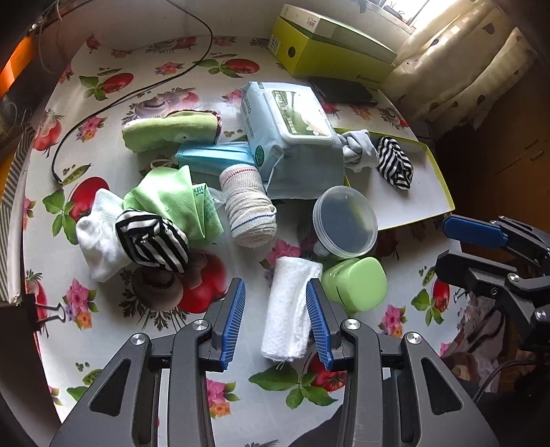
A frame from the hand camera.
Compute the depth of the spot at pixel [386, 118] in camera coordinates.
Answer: 384 millimeters.
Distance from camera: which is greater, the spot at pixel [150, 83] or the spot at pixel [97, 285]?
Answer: The spot at pixel [150, 83].
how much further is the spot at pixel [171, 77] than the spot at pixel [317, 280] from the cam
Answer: 146 millimeters.
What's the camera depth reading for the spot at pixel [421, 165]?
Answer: 359 millimeters.
